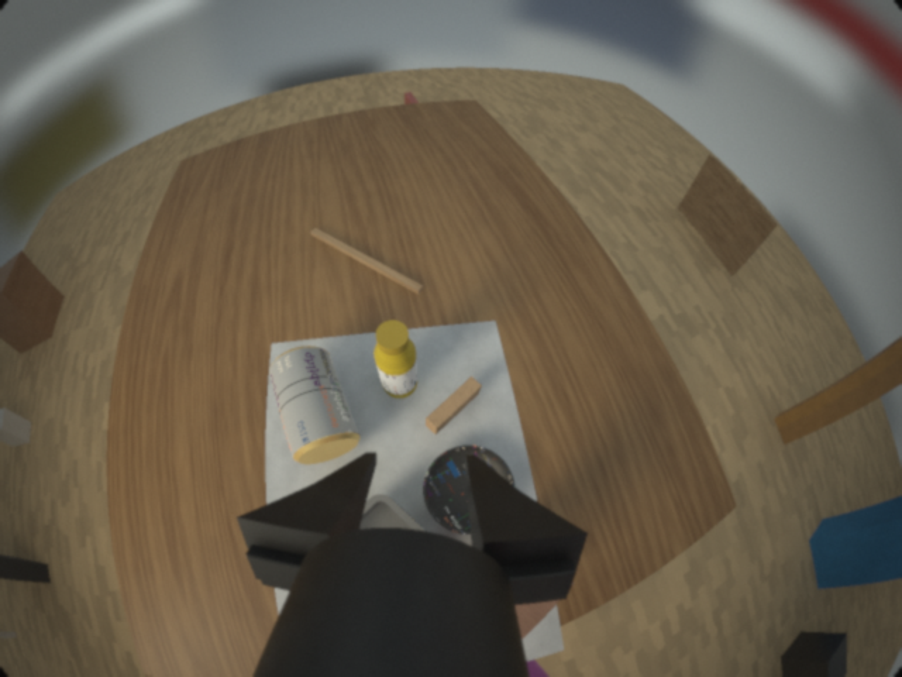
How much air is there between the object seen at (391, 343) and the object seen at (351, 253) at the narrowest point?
4 inches
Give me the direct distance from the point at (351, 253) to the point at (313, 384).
10 inches
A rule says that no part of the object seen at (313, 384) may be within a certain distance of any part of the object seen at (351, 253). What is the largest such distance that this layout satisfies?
6 inches
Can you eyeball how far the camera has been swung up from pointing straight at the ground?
30 degrees
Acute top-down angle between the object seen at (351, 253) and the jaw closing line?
32 degrees
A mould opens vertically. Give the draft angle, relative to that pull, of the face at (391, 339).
90 degrees
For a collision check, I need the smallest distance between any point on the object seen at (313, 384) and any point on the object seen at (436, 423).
3 inches
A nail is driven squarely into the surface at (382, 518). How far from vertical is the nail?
0 degrees
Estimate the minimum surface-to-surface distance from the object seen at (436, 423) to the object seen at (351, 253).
6 inches
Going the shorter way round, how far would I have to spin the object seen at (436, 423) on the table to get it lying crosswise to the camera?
45 degrees
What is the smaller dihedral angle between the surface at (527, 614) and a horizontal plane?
0 degrees
